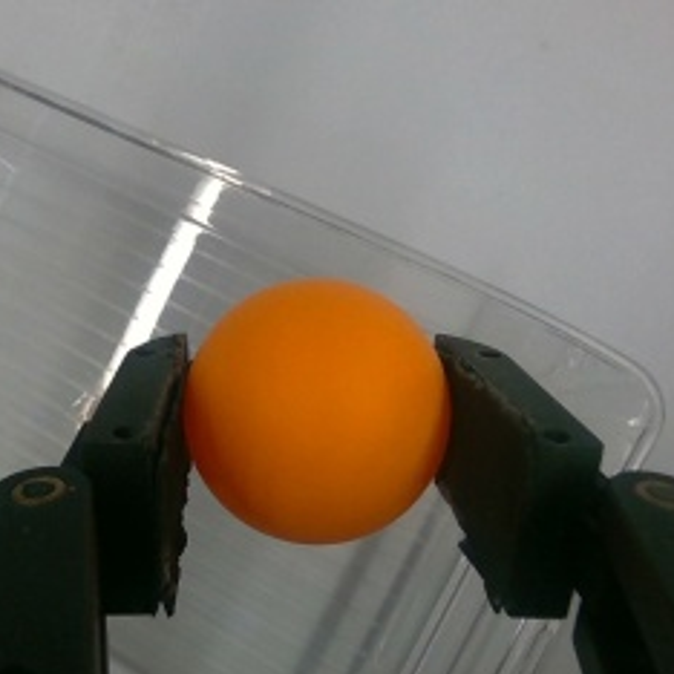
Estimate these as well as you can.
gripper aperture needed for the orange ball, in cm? 3.5
